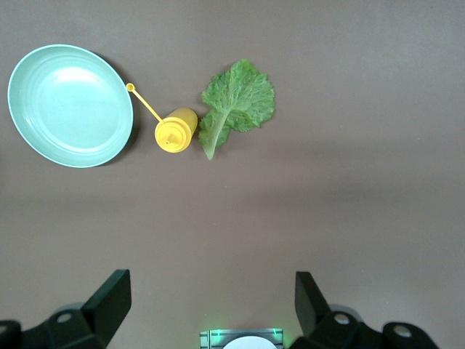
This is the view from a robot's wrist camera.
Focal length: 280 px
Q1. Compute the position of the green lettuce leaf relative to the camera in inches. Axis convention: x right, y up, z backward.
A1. 0.1, 4.9, -18.6

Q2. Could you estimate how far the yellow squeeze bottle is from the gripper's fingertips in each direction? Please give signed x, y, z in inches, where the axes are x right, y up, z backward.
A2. -2.5, 4.6, -7.6

